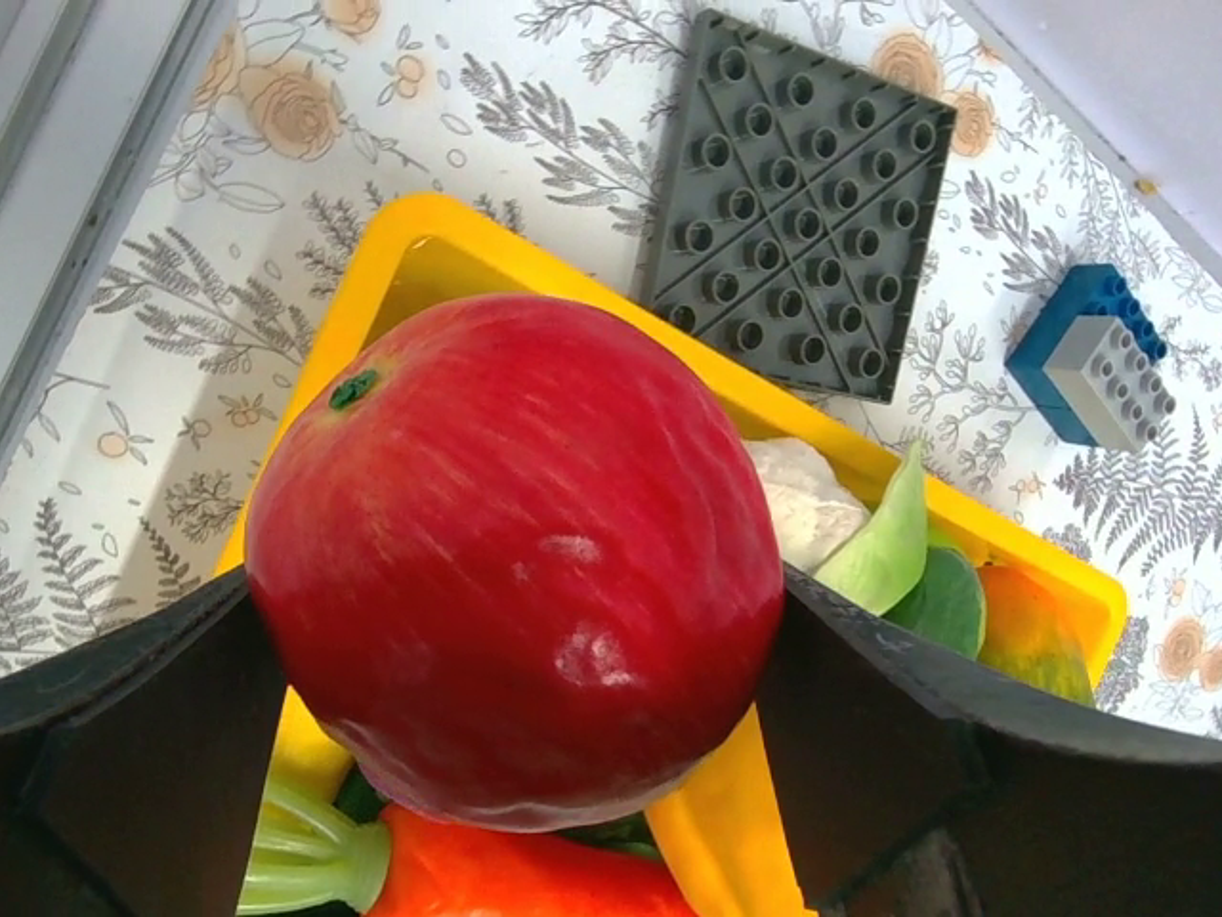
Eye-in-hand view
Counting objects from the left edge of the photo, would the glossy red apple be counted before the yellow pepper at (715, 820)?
Yes

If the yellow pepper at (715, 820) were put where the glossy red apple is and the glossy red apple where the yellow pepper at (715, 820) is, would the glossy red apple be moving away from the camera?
Yes

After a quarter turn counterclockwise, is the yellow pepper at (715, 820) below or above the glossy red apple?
Above

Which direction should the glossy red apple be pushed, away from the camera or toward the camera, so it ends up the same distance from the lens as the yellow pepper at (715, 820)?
Away from the camera

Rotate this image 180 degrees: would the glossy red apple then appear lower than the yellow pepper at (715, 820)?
Yes

